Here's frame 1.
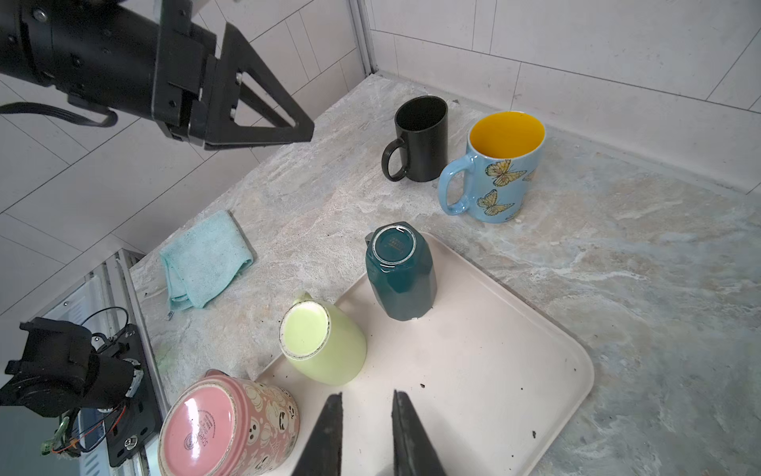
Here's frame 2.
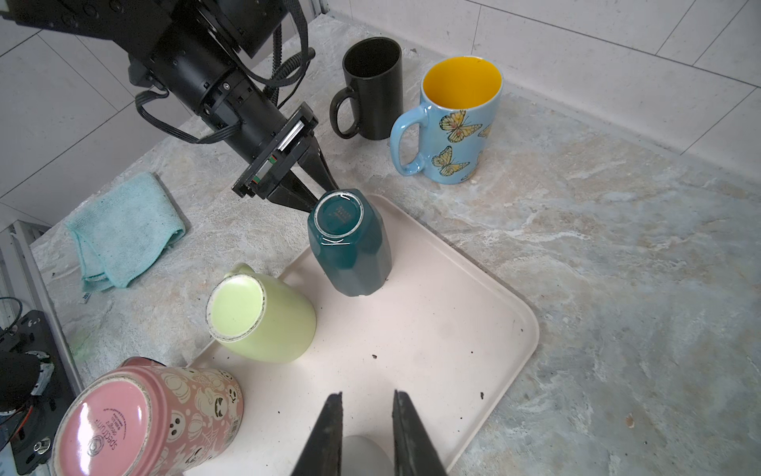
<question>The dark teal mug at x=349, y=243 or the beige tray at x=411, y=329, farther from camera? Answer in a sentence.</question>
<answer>Of the dark teal mug at x=349, y=243 and the beige tray at x=411, y=329, the more distant from the viewpoint is the beige tray.</answer>
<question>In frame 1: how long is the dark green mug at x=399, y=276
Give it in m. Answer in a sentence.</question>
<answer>Along its longest axis, the dark green mug at x=399, y=276 measures 0.122 m.</answer>
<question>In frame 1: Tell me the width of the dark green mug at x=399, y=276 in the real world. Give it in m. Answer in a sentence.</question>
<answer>The dark green mug at x=399, y=276 has a width of 0.072 m.</answer>
